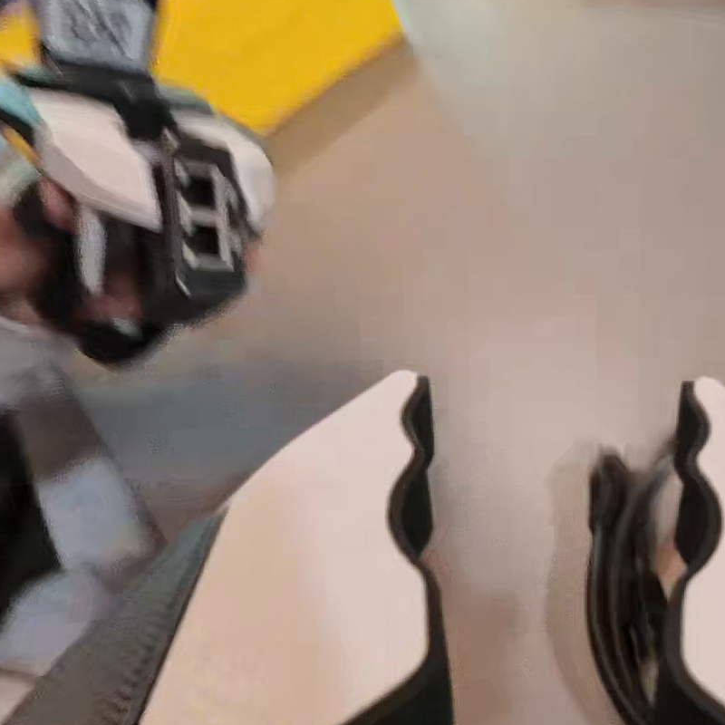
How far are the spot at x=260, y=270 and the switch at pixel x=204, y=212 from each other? Approx. 21.2 centimetres.
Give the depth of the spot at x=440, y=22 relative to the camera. Approx. 63.4 centimetres.
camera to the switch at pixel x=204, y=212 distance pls Approx. 26.2 centimetres.
